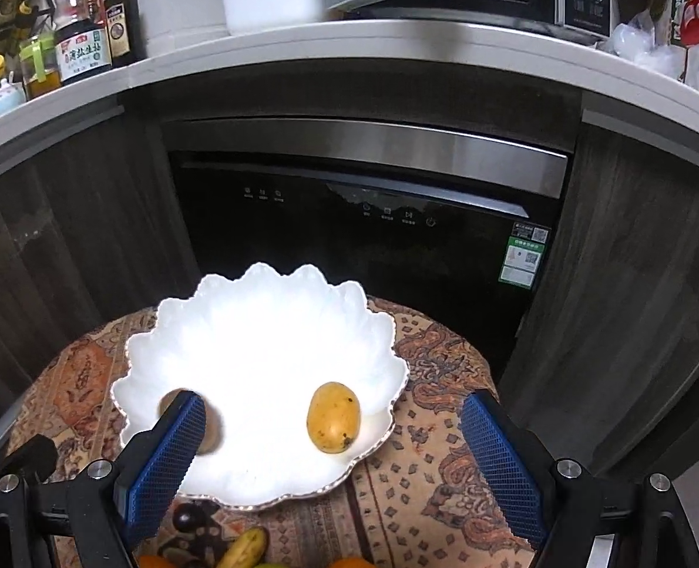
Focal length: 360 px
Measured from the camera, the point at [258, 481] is 281 millimetres away.
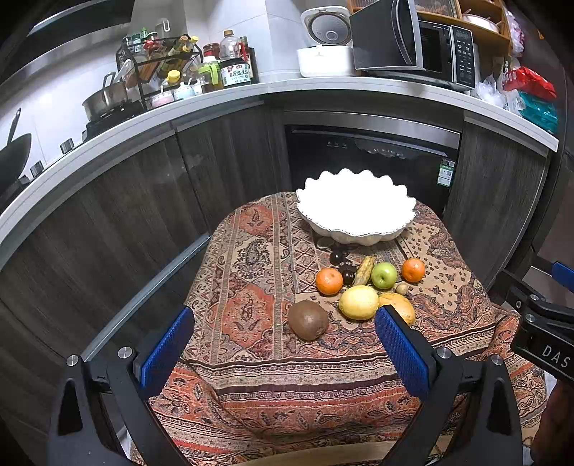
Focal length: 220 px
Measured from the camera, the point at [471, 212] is 514 millimetres away.
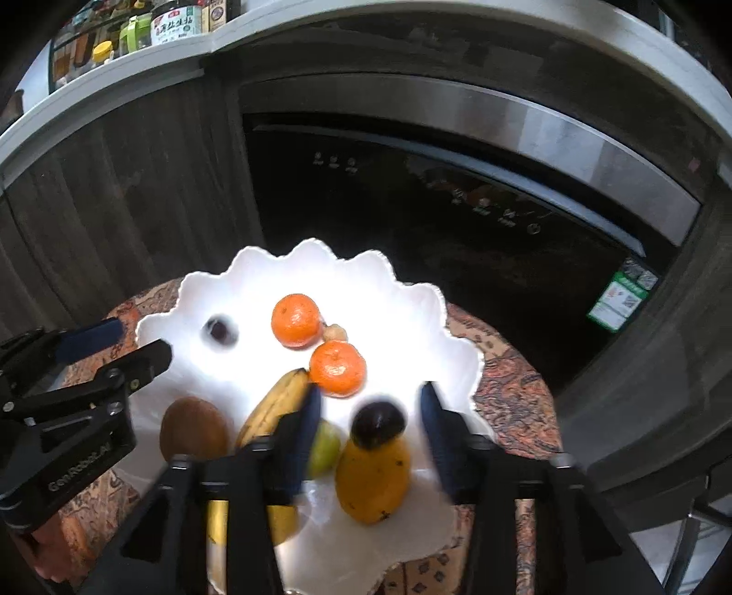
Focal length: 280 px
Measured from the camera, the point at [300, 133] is 311 millimetres away.
